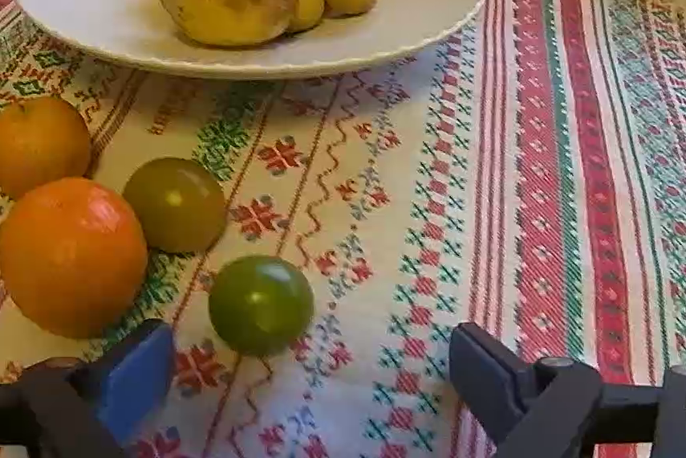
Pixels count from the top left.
**Question:** Quick check: width of the small green tomato, in mm? Roughly is fine. Just the number.
**Answer:** 28

**Question:** the depth at the darker green-brown fruit, in mm? Roughly is fine. Just the number.
**Answer:** 172

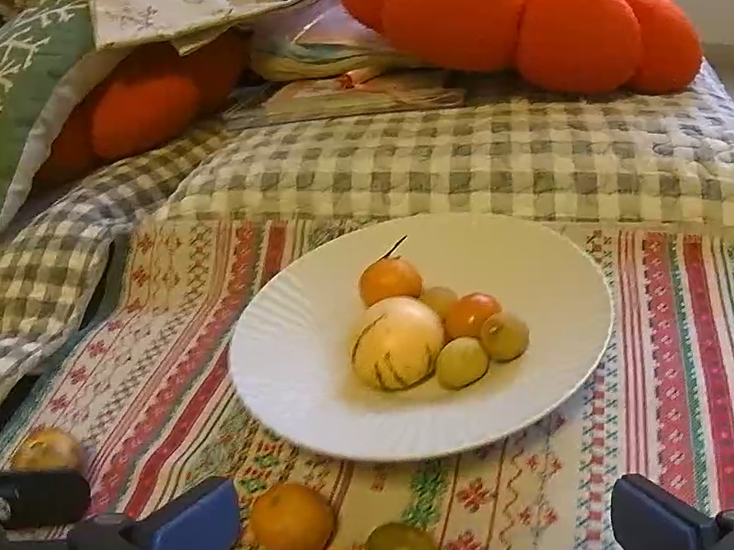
**Question:** the depth at the pale striped melon-like fruit at 397,341, in mm? Roughly is fine. Just the number.
**Answer:** 324

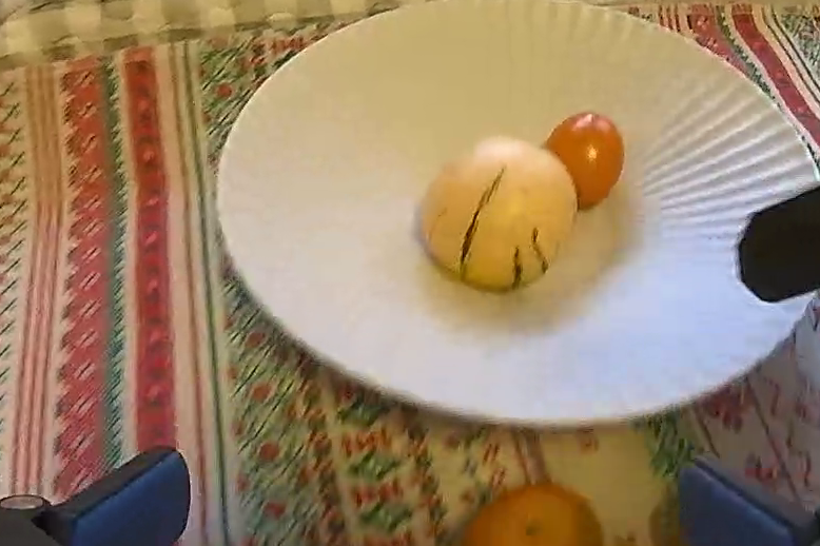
**Question:** the depth at the white plate, in mm? Roughly is fine. Just the number.
**Answer:** 236

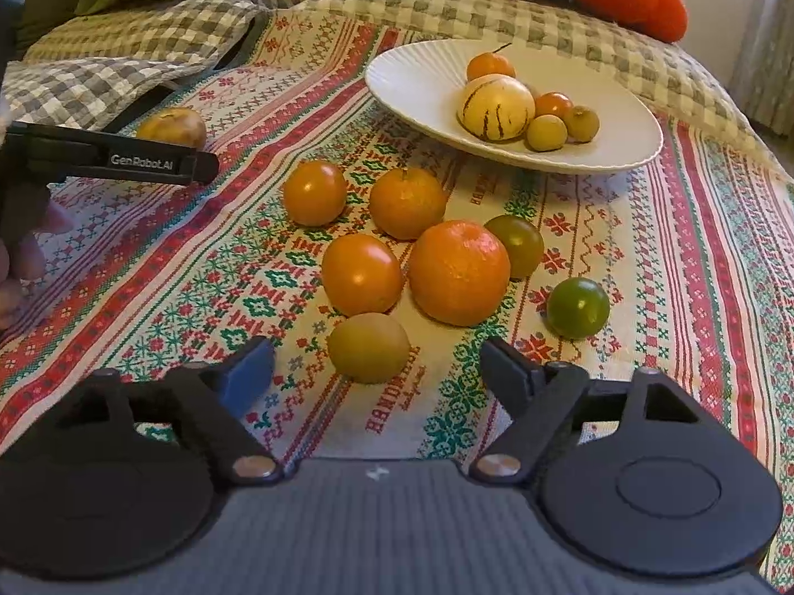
**Question:** the depth at the white plate, in mm? Roughly is fine. Just the number.
**Answer:** 286

